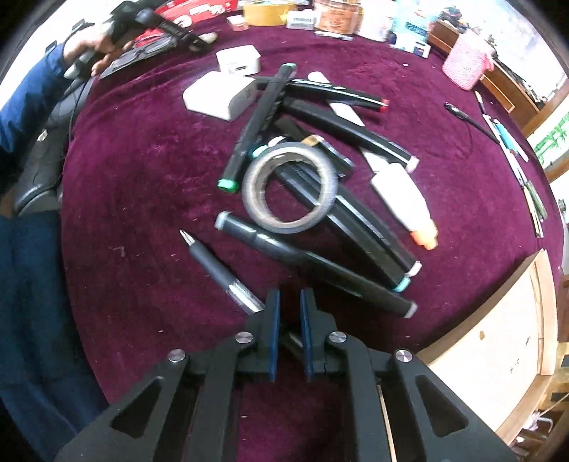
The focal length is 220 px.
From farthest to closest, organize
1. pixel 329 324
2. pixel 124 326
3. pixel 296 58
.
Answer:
pixel 296 58
pixel 124 326
pixel 329 324

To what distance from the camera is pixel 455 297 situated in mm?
141

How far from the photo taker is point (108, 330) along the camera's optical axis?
121 millimetres

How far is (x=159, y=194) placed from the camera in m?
0.154

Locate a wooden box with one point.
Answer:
[498,341]

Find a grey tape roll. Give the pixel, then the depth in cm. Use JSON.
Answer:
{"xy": [290, 187], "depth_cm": 14.8}

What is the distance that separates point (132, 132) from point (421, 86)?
0.405m

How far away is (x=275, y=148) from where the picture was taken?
5.36 inches

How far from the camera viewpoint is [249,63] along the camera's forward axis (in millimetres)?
194

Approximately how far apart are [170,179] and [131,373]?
16.1 centimetres

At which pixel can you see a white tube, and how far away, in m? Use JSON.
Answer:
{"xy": [402, 199], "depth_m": 0.138}

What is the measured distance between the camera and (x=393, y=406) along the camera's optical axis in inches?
1.99

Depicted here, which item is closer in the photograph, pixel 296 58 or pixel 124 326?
pixel 124 326

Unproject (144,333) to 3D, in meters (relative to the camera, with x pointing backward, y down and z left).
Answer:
(-0.124, 0.067, 0.101)

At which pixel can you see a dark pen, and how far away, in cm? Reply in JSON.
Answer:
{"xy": [217, 270], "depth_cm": 13.4}

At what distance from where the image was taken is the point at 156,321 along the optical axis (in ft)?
0.416

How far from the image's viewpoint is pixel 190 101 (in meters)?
0.170

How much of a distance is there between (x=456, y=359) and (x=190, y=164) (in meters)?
0.276

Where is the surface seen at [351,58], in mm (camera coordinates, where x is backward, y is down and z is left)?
(-233, -274, -100)

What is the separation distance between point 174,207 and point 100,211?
8.7 centimetres
